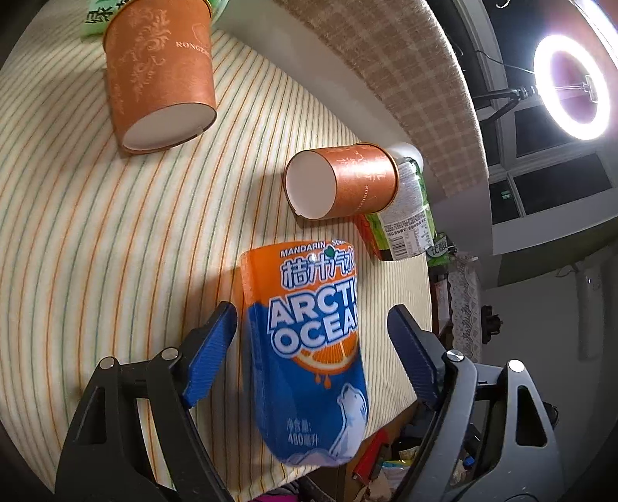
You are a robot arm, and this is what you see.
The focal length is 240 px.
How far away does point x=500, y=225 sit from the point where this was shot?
156.7 centimeters
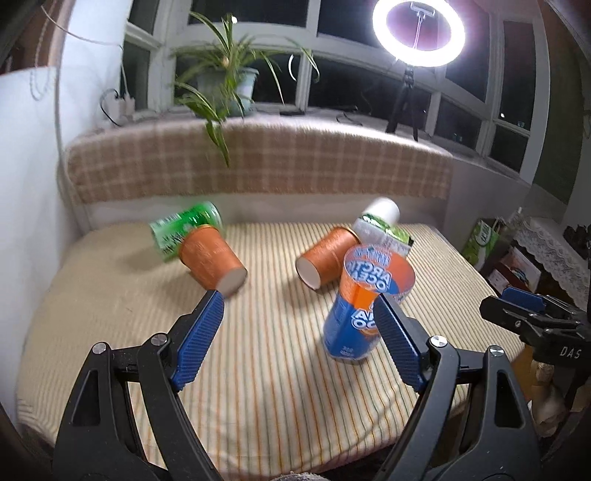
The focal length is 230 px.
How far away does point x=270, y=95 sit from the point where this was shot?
100.3 centimeters
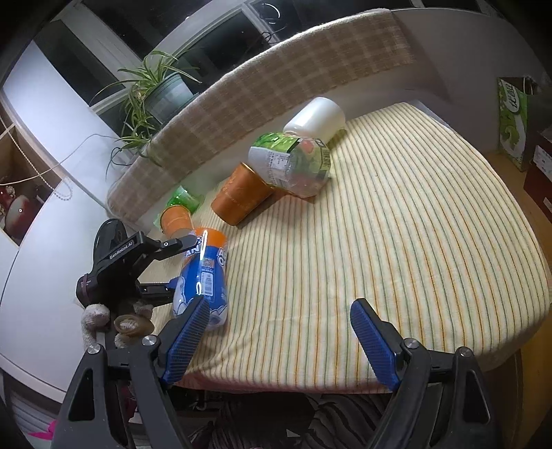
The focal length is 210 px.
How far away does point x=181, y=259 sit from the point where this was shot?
38.0 centimeters
